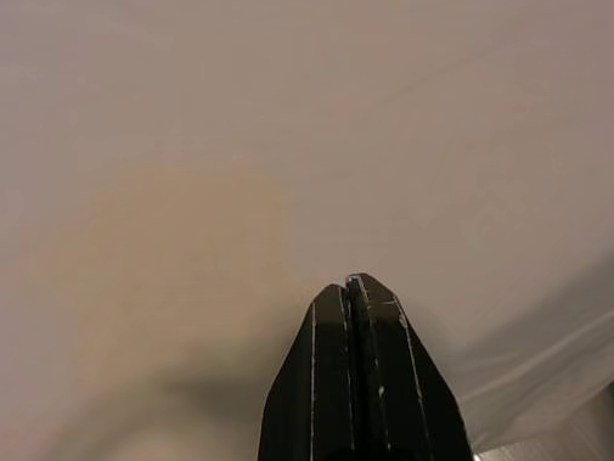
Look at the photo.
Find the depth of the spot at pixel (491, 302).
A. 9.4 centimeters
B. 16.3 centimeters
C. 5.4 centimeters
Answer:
B
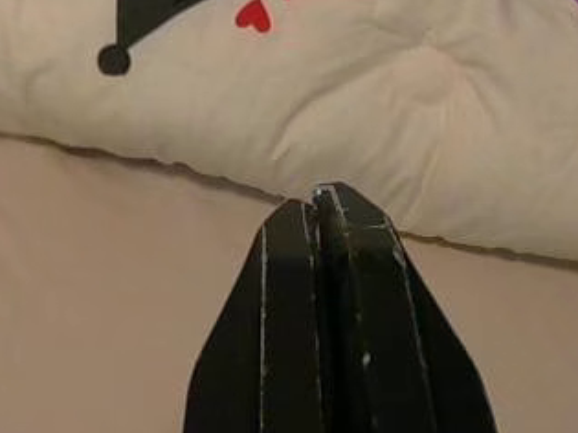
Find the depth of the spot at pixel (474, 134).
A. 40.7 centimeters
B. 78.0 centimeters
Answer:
A
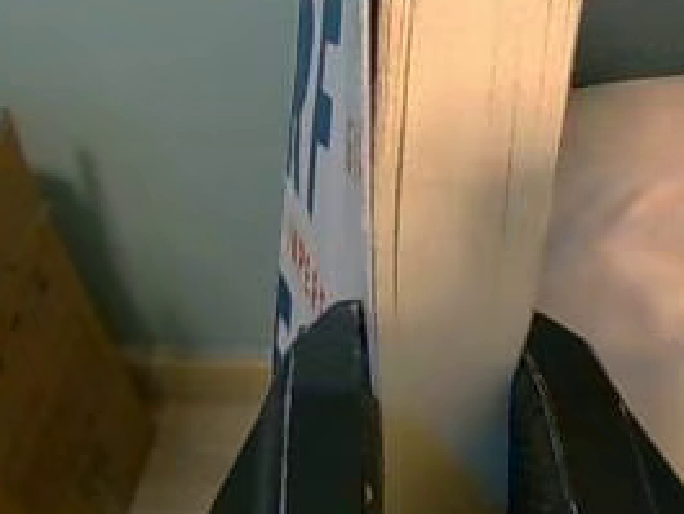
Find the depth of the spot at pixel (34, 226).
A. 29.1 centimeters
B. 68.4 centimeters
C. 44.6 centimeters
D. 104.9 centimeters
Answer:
B
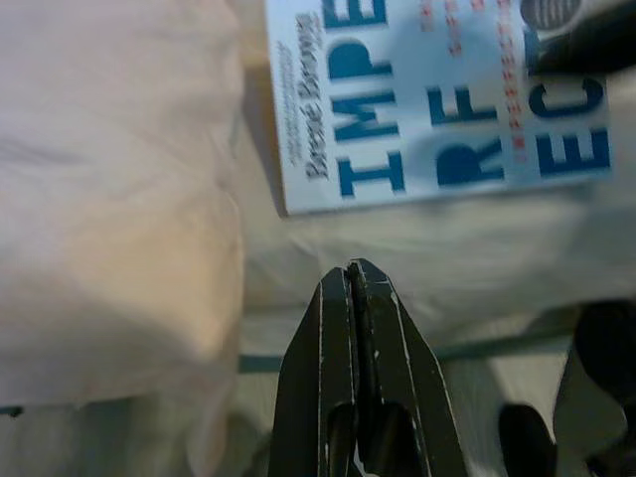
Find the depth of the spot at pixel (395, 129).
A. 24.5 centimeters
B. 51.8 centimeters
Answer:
A
